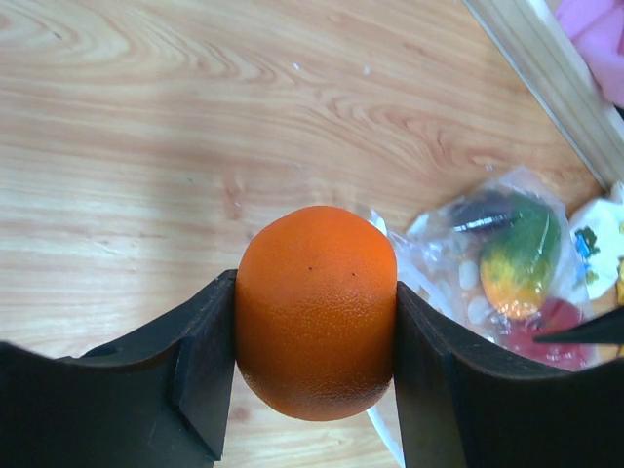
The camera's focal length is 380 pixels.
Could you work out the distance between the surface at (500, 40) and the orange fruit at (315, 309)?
around 0.390m
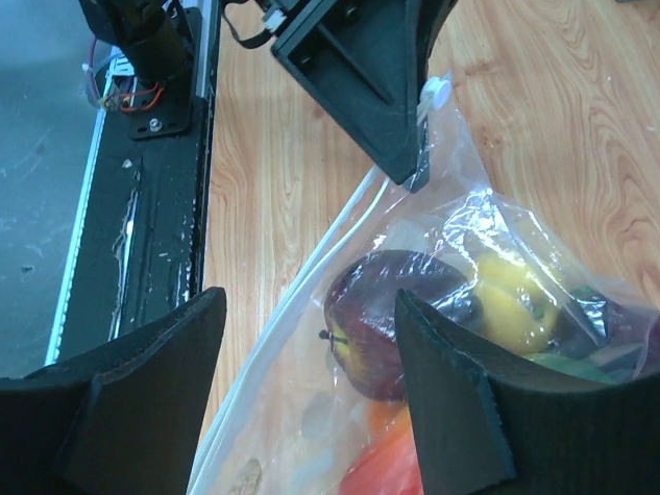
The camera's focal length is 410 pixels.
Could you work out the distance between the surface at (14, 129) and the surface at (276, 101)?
around 0.324m
